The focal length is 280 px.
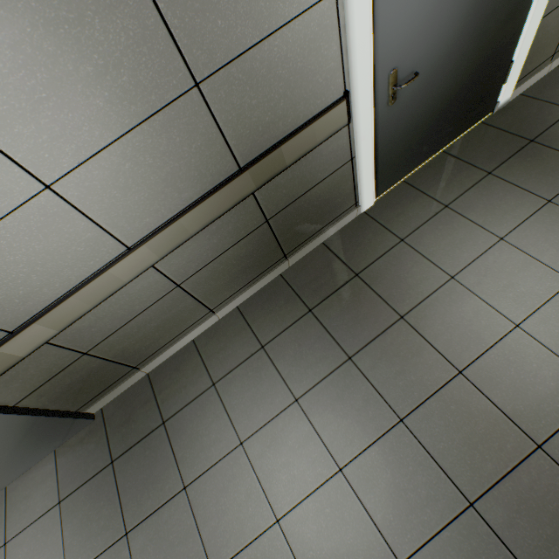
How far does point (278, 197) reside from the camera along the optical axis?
202 centimetres

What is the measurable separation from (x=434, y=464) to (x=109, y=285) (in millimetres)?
2214

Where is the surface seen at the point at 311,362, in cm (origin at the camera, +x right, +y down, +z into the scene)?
(25, 64, 215)

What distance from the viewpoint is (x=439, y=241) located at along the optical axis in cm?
231

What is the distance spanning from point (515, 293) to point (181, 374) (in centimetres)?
265

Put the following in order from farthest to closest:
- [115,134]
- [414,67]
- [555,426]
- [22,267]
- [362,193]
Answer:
[362,193]
[414,67]
[555,426]
[22,267]
[115,134]

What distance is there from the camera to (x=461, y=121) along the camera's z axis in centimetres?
259

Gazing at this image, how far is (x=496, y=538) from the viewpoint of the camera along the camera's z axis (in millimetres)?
1448

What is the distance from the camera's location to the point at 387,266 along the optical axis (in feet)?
7.68

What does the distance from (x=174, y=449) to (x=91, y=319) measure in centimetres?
117

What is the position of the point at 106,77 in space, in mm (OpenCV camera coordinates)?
(-687, -805, 1112)

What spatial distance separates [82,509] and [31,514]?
0.50m

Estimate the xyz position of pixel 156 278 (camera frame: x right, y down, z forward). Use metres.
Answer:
(-0.84, -0.01, 1.91)

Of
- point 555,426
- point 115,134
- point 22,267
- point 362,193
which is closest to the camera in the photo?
point 115,134

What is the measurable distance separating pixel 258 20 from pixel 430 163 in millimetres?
2138

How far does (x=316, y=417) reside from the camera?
1.96m

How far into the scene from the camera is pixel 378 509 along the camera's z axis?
164 cm

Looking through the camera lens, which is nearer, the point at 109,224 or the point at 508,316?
the point at 109,224

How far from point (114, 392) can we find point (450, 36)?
3.74 m

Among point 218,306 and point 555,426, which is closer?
point 555,426

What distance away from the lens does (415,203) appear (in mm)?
2551

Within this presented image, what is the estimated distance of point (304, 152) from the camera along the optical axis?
5.93ft

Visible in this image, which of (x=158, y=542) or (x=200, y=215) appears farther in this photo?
(x=158, y=542)
